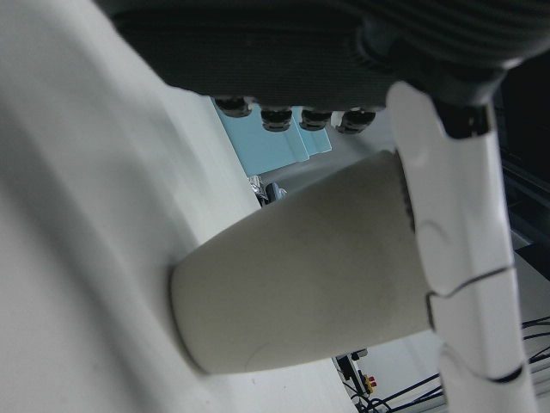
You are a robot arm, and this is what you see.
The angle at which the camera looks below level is 5°.
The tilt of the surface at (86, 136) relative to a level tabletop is 0°.
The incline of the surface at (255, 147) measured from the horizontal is 87°.
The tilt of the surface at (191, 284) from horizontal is 77°.
